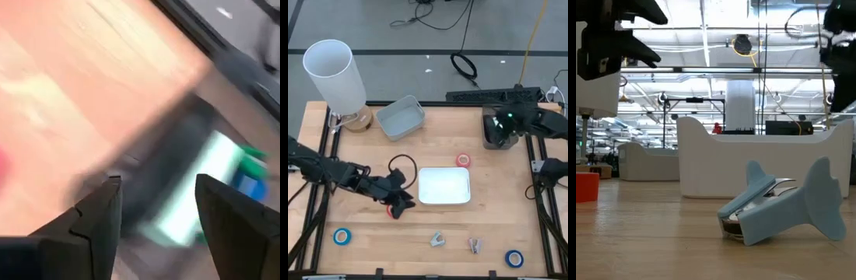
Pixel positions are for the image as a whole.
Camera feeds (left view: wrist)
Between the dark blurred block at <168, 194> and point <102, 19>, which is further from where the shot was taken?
Point <102, 19> is further away.
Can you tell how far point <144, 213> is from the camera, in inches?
Approximately 7.6 inches.
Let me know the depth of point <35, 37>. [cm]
The depth is 27.9 centimeters.
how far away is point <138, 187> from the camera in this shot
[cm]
Close to 19.8 centimeters.
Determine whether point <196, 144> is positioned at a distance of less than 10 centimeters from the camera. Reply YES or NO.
NO
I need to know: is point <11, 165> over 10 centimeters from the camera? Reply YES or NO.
YES
